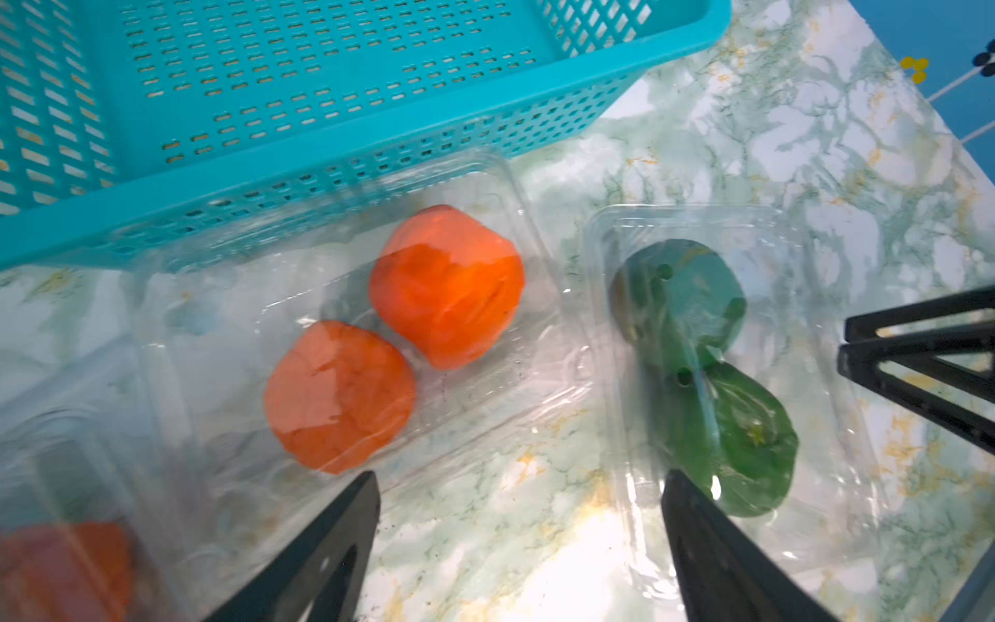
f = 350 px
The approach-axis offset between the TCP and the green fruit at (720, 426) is seven centimetres.
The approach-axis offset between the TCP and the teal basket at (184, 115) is eighteen centimetres.
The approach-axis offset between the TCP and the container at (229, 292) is eleven centimetres.
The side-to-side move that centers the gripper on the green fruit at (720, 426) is ten centimetres to the right.
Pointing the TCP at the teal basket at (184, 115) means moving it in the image up.
